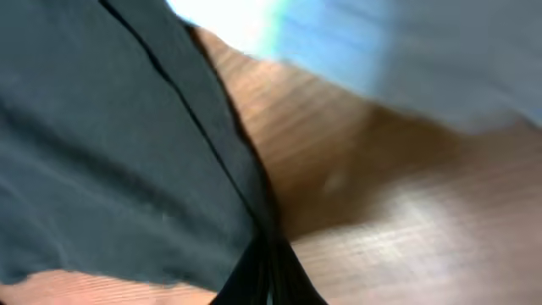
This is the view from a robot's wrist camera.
Q1. How far is the spot at (221, 189) from me, looking through this camera?
A1. 100 millimeters.

Q2. How far into the scene is the spot at (285, 108), counting from the camera?
A2. The spot at (285, 108) sits about 78 millimeters away.

Q3. If I'm looking through this camera, how far away is the spot at (169, 40)?
A3. Roughly 80 millimeters.

